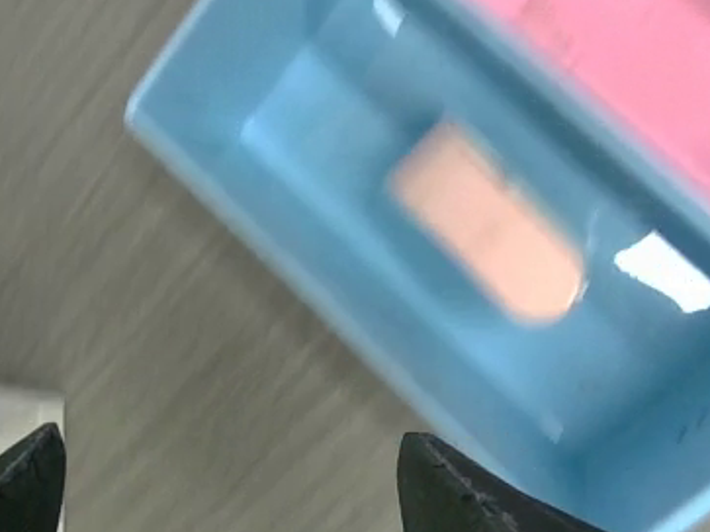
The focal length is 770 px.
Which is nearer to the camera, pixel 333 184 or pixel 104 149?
pixel 333 184

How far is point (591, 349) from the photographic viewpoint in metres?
0.246

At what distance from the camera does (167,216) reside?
0.276 metres

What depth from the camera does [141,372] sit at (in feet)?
0.918

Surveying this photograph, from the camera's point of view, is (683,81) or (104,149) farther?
(104,149)

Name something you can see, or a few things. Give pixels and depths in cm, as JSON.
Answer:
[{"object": "light-blue bin", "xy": [218, 167], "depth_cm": 21.4}, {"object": "pink eraser", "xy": [488, 225], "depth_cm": 21.1}]

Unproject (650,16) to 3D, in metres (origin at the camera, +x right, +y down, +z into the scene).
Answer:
(0.084, -0.071, 0.241)

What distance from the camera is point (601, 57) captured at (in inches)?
9.60

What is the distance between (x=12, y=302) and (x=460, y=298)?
17.3cm

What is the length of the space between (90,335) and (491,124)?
0.162 meters

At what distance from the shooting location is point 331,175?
0.261 metres

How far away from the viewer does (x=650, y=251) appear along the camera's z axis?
242mm

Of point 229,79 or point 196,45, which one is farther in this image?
point 229,79

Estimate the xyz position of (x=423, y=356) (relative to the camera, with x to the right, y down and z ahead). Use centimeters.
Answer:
(1.8, 2.5, 21.2)

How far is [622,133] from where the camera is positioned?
7.15 inches

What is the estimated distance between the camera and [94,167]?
0.282 metres

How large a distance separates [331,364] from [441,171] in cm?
8.2

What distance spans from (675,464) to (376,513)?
10.4 centimetres
